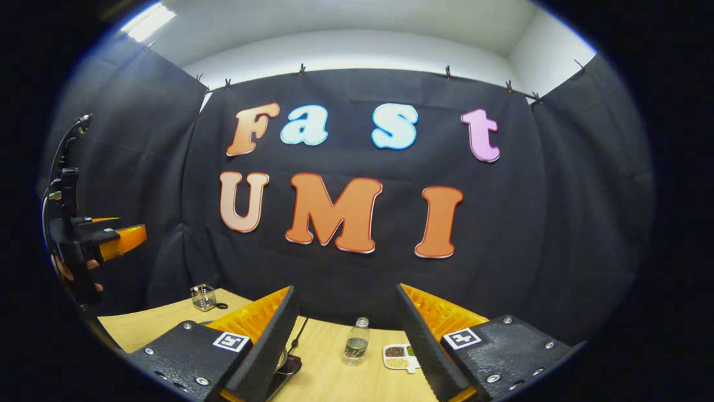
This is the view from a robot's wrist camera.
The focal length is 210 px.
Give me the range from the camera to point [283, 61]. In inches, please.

31.4 in

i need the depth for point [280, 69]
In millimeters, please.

794 mm

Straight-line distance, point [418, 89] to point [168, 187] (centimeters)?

119.8 cm

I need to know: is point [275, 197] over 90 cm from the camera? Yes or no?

No

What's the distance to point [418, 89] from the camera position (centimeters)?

67.6 cm

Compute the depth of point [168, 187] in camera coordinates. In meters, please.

0.666 m

